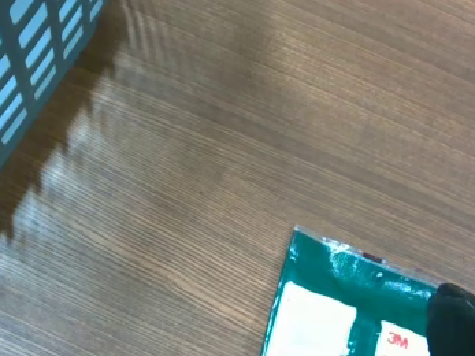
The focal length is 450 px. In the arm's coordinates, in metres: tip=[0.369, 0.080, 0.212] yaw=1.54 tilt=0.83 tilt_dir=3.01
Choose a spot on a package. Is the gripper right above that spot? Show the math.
Package: pixel (344, 352)
Where the gripper would land: (163, 322)
Error right in the picture ≈ 0.126 m
Error up in the picture ≈ -0.019 m
Picture right, in the arm's axes = (cos(yaw), sin(yaw)) = (cos(1.54), sin(1.54)) = (0.031, 1.000)
Picture up, in the arm's axes = (-sin(yaw), cos(yaw)) = (-1.000, 0.031)
Move = error right · picture right + error up · picture up = 0.126 · (0.031, 1.000) + (-0.019) · (-1.000, 0.031) = (0.023, 0.125) m
New position = tip + move = (0.369, 0.080) + (0.023, 0.125) = (0.392, 0.205) m
Length of the move = √(0.023² + 0.125²) = 0.127 m
Lined up (within 0.02 m)? 0.127 ≥ 0.02, so no
